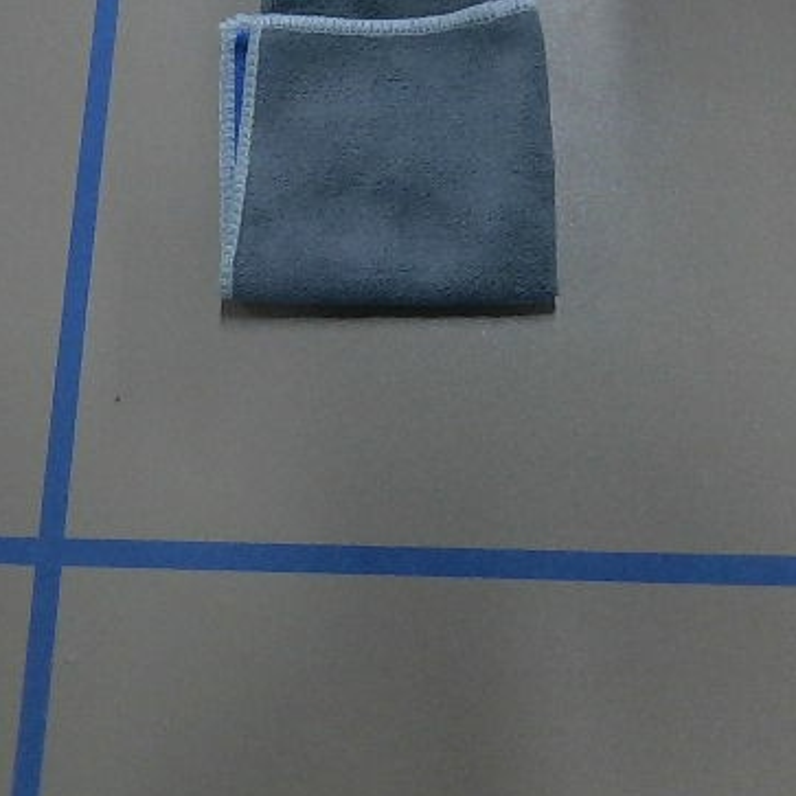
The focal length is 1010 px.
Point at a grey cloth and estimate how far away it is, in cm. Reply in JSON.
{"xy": [393, 143], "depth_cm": 38.7}
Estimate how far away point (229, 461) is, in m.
0.37
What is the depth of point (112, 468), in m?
0.38
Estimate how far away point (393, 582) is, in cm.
35.7
